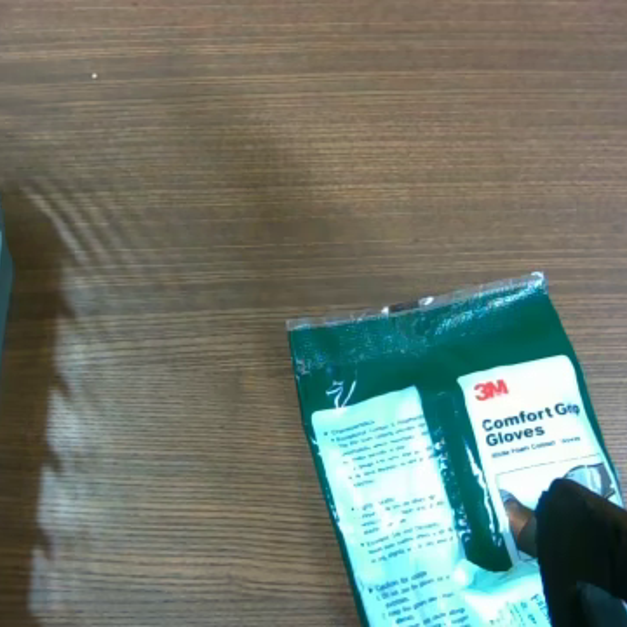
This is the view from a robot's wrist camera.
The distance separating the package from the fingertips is 190 mm.
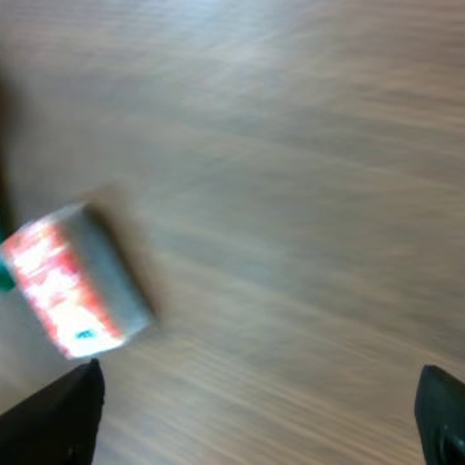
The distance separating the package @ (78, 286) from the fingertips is 139 mm.
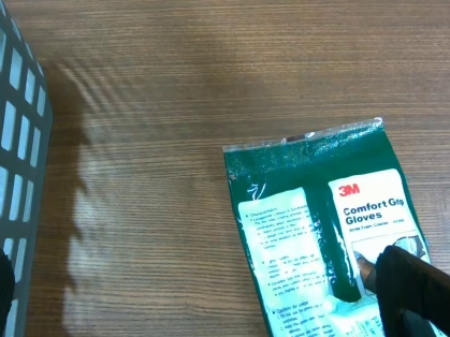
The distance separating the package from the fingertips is 190 mm.
